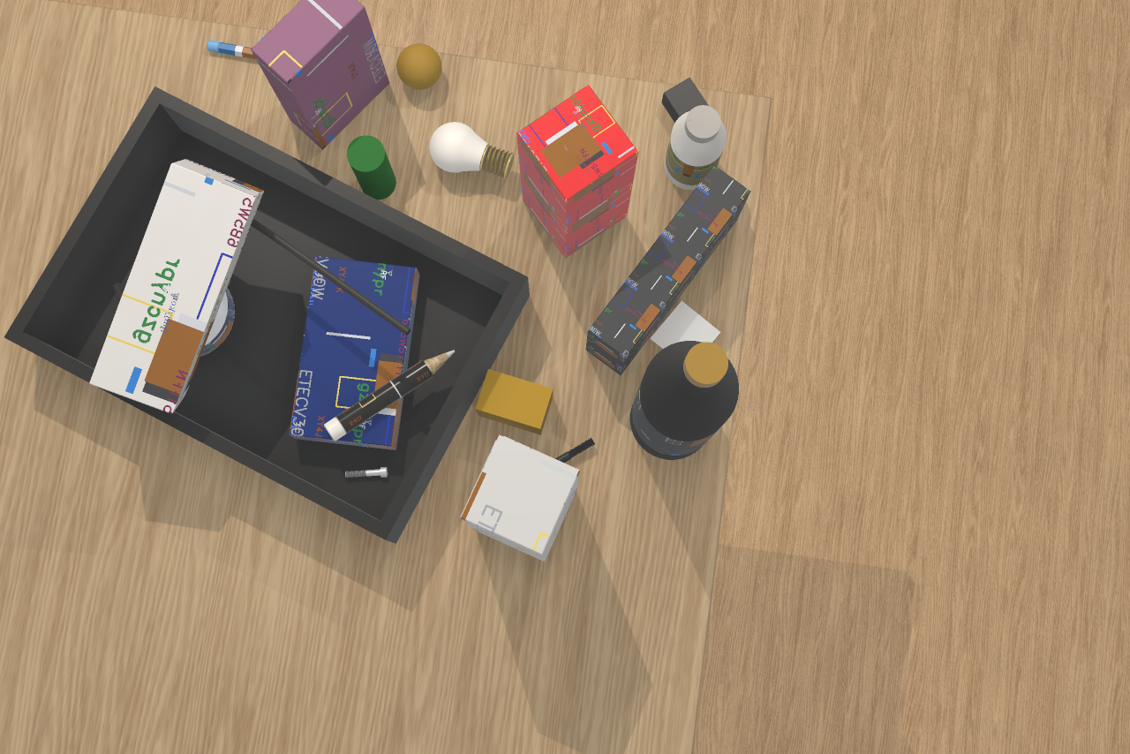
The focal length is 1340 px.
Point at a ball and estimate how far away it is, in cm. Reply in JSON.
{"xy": [418, 66], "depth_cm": 124.9}
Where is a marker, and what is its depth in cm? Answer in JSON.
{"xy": [385, 395], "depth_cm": 118.9}
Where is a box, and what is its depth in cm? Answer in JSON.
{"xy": [353, 350], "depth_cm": 121.1}
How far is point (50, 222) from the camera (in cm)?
126.5
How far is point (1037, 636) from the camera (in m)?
2.042
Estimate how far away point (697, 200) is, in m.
1.174
